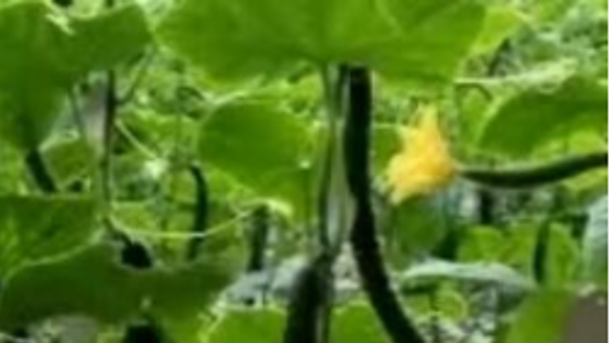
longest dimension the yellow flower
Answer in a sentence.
The real-world length of the yellow flower comes to approximately 0.06 metres.
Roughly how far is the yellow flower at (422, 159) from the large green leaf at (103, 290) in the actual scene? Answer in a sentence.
A string stretched from the yellow flower at (422, 159) to the large green leaf at (103, 290) would measure 0.25 metres.
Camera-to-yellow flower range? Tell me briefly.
The yellow flower is at a depth of 2.03 metres.
